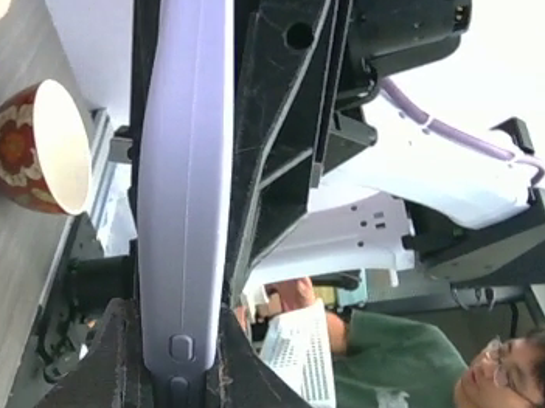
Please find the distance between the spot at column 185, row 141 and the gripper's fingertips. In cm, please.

Roughly 6.8 centimeters.

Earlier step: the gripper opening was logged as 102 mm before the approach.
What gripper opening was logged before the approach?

The logged gripper opening was 102 mm.

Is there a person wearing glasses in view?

Yes, at the lower right.

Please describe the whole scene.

A long, pale purple object stands close to the camera in front of dark gripper parts, with a white and black robot arm behind it. A red patterned cup with a pale inside lies on a grey surface at the left. At the lower right, a person in a green top and glasses is near a white keyboard.

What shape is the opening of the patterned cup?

Round.

